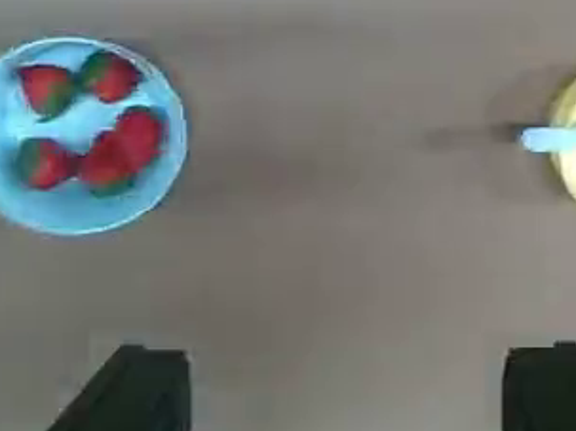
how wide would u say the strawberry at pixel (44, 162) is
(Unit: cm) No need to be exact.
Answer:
3 centimeters
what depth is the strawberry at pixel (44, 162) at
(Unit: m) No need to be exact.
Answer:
0.42 meters
